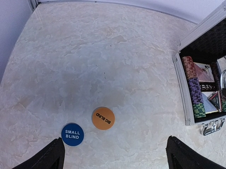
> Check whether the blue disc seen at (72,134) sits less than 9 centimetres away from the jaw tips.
No
